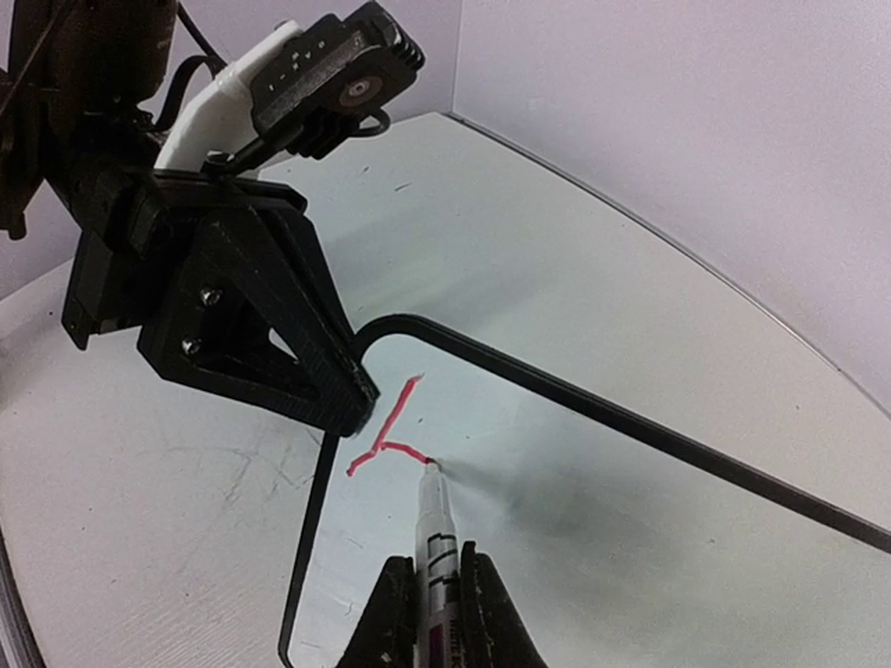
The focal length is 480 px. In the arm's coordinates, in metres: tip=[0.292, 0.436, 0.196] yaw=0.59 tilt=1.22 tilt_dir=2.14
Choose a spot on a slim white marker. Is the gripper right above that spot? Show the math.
Slim white marker: at (437, 536)
Where the gripper would land: (418, 654)
Offset right in the picture ~ -0.002 m
Offset up in the picture ~ 0.010 m
Picture right, in the arm's axes = (cos(yaw), sin(yaw)) = (cos(0.59), sin(0.59)) = (0.831, 0.556)
Picture up, in the arm's axes = (-sin(yaw), cos(yaw)) = (-0.556, 0.831)
Move = offset right * picture right + offset up * picture up = -0.002 * (0.831, 0.556) + 0.010 * (-0.556, 0.831) = (-0.007, 0.007) m
Goal = tip + move = (0.292, 0.436) + (-0.007, 0.007) = (0.285, 0.443) m
Distance to move = sqrt((-0.007)**2 + 0.007**2) = 0.010 m
Lined up (within 0.02 m)? 0.010 < 0.02, so yes
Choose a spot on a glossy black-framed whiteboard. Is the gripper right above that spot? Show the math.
Glossy black-framed whiteboard: at (599, 515)
Where the gripper would land: (418, 654)
Offset right in the picture ~ 0.047 m
Offset up in the picture ~ 0.022 m
Picture right, in the arm's axes = (cos(yaw), sin(yaw)) = (cos(0.59), sin(0.59)) = (0.831, 0.556)
Picture up, in the arm's axes = (-sin(yaw), cos(yaw)) = (-0.556, 0.831)
Move = offset right * picture right + offset up * picture up = 0.047 * (0.831, 0.556) + 0.022 * (-0.556, 0.831) = (0.027, 0.044) m
Goal = tip + move = (0.292, 0.436) + (0.027, 0.044) = (0.319, 0.480) m
Distance to move = sqrt(0.027**2 + 0.044**2) = 0.052 m
Lined up (within 0.02 m)? 0.052 >= 0.02, so no
